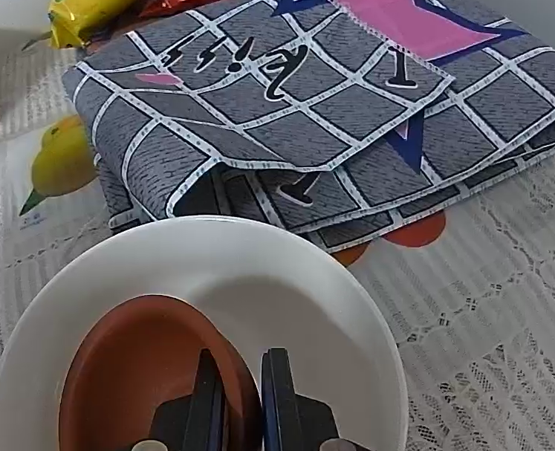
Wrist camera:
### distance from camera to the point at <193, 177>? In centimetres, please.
~14.9 cm

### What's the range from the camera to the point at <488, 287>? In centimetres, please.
~18.5 cm

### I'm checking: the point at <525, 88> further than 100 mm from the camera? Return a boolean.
true

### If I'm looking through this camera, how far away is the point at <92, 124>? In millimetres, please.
~205 mm

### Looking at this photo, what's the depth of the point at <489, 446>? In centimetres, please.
~14.4 cm

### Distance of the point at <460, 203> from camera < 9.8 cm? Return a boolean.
false

